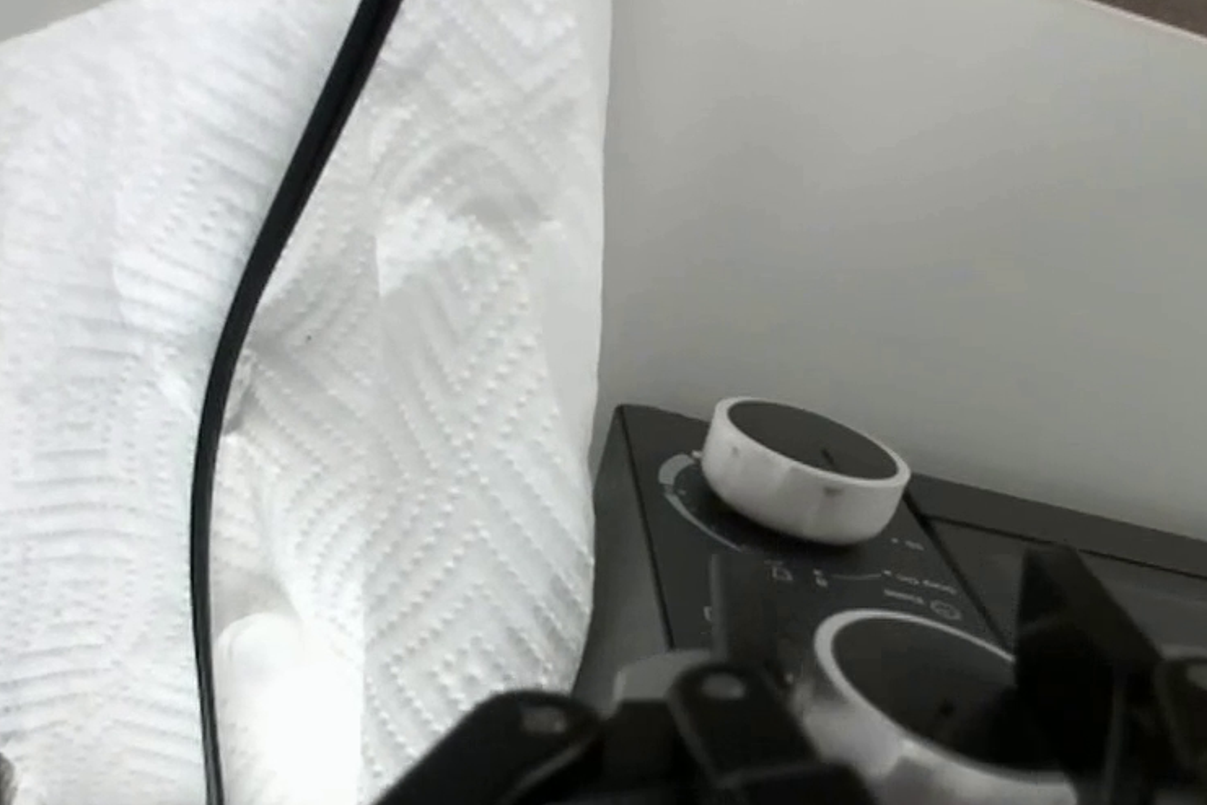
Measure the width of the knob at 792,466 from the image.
4.0 cm.
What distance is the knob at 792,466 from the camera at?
22.7 cm.
